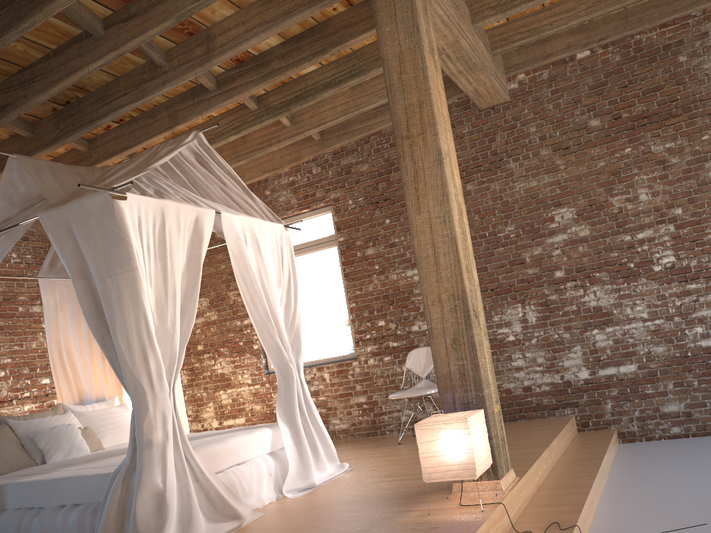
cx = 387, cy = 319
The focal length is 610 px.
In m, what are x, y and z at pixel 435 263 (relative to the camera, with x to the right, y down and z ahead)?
(0.29, -0.34, 3.66)

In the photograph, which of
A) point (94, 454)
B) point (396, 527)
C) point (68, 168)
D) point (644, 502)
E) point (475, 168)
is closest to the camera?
point (396, 527)

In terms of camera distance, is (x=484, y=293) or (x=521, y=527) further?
(x=484, y=293)

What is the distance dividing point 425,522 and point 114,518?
5.69 feet

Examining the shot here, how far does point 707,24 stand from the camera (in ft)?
17.5

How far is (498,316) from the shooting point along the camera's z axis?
6173mm

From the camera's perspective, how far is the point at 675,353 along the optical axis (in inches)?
217

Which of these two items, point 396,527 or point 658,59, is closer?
point 396,527

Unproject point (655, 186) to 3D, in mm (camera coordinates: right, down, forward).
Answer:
(2436, -1205, 5541)

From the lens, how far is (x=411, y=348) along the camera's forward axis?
6581mm

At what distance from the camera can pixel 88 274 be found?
371 centimetres

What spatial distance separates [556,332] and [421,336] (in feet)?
4.60

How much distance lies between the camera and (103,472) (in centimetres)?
371

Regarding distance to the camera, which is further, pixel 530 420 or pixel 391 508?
pixel 530 420

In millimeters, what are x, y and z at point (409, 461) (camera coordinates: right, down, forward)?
(195, 1157, 4997)

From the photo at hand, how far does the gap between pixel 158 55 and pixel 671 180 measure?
444 centimetres

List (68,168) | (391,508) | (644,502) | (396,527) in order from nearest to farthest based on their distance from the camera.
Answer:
(396,527)
(391,508)
(644,502)
(68,168)

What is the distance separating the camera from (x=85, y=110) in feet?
17.0

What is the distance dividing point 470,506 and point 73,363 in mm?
4051

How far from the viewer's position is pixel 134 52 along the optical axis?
4.73 meters

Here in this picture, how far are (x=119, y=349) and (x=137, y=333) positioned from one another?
0.14 metres

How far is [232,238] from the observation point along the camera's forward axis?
4.44m

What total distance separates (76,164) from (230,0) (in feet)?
8.88
